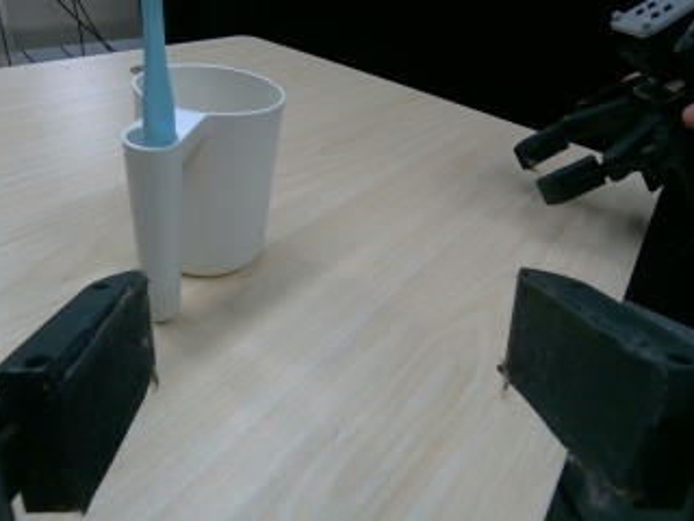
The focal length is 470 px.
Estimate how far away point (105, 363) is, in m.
0.076
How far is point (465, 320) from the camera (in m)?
0.268
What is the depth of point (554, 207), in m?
0.396
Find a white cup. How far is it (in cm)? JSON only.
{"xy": [200, 179], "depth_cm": 22.5}
